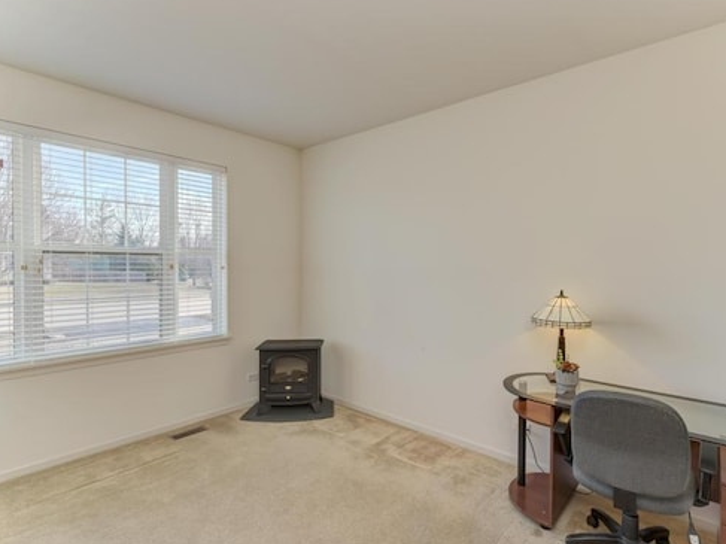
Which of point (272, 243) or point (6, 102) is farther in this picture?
point (272, 243)

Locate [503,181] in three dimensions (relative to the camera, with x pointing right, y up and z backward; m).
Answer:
(1.08, 0.70, -2.93)

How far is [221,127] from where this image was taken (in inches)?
157

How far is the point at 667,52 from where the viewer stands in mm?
2154

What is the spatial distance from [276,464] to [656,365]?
2664mm

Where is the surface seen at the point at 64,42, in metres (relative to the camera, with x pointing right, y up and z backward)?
(-1.77, 1.38, -2.57)

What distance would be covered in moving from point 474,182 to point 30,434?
371 cm

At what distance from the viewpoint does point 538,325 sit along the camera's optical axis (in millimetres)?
2540

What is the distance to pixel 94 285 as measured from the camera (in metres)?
3.38

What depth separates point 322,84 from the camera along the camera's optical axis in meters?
2.95

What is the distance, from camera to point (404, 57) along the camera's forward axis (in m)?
2.52

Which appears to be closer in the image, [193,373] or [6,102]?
[6,102]

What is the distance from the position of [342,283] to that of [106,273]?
2029 millimetres

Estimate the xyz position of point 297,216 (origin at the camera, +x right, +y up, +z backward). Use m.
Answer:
(-0.73, 0.64, -4.67)

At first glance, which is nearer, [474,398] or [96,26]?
[96,26]

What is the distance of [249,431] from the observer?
3.61m

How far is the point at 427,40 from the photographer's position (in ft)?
7.62

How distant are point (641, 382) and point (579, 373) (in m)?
0.36

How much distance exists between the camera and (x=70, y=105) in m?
3.17

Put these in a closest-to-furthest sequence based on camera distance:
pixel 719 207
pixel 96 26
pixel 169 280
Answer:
pixel 719 207 → pixel 96 26 → pixel 169 280

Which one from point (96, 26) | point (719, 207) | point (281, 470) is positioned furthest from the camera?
point (281, 470)

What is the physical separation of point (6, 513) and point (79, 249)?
5.74 ft

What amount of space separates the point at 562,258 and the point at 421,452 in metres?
1.86
